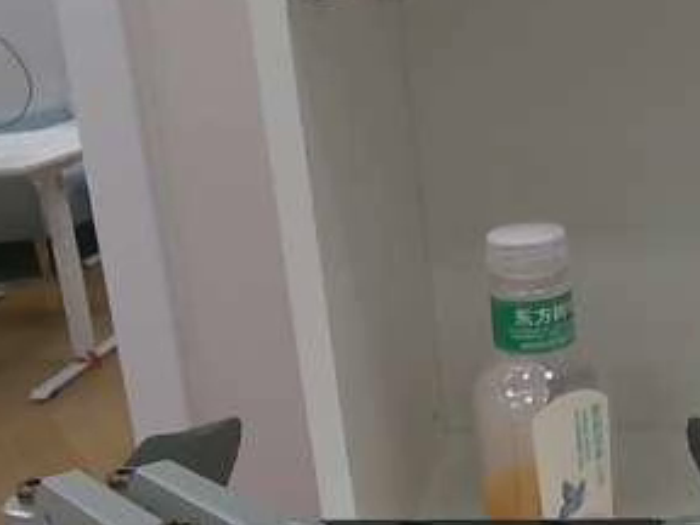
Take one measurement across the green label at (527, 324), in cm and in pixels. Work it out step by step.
Physical size ≈ 3.9 cm
Endpoints: (492, 327), (572, 321)
Size in the image = sqrt((572 - 492)^2 + (327 - 321)^2) = 80 px
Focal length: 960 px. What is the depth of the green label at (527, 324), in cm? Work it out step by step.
Depth = focal length * physical size / size in the image = 960 * 3.9 / 80 = 46.8 cm
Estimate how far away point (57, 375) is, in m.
3.046
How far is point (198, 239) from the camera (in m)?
0.741
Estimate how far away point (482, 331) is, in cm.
70.2
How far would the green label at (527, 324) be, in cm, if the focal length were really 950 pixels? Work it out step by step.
Depth = focal length * physical size / size in the image = 950 * 3.9 / 80 = 46.3 cm
